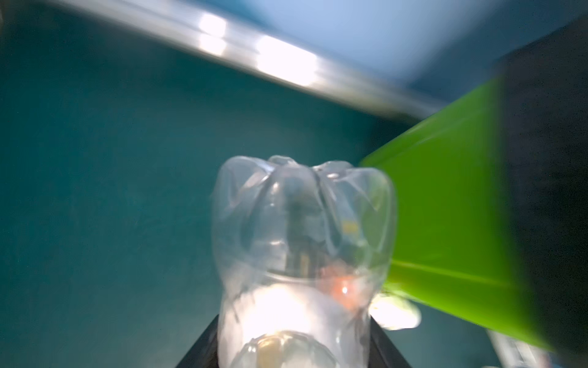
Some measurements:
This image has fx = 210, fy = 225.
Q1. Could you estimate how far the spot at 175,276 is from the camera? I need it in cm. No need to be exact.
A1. 28 centimetres

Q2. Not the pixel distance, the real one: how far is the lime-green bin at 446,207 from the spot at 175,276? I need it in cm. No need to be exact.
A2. 35 centimetres

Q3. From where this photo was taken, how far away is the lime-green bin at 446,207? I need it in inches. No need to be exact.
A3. 9 inches

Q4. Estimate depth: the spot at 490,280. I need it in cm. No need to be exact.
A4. 18 centimetres

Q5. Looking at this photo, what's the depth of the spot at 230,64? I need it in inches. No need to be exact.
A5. 14 inches

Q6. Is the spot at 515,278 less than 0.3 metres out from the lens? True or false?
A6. True

